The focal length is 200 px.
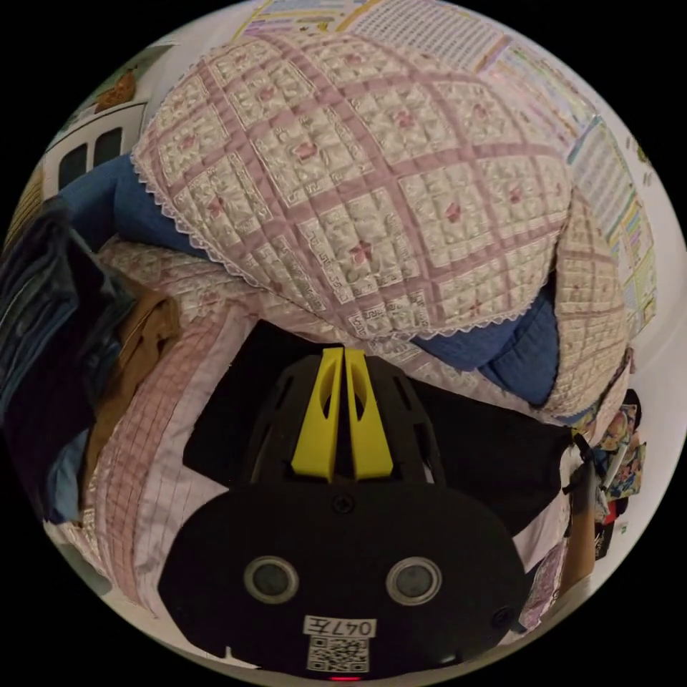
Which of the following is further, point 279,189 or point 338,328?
point 338,328

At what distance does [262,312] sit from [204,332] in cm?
20.6

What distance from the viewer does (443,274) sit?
0.560 m

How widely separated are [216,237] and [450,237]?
738 millimetres

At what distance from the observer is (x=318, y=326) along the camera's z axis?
2.408ft

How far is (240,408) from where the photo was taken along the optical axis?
47.7 cm

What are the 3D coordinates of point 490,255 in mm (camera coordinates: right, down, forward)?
(473, -316, 525)

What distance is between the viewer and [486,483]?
598 millimetres

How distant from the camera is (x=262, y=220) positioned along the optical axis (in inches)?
19.30

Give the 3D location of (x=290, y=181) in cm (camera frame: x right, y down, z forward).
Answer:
(-15.3, -46.2, 42.5)

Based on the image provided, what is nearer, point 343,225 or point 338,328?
point 343,225

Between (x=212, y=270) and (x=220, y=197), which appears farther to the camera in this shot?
(x=212, y=270)

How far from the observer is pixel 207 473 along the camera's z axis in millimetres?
358

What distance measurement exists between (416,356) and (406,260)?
43.6cm

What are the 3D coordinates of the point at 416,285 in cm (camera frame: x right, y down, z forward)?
(21.4, -20.4, 58.7)

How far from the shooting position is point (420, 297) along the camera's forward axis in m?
0.609

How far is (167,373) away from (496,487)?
1.263 m

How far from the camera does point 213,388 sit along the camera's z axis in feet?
1.557

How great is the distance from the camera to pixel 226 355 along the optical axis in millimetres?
538

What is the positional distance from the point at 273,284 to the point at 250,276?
94 mm

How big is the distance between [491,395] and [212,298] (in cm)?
137.4
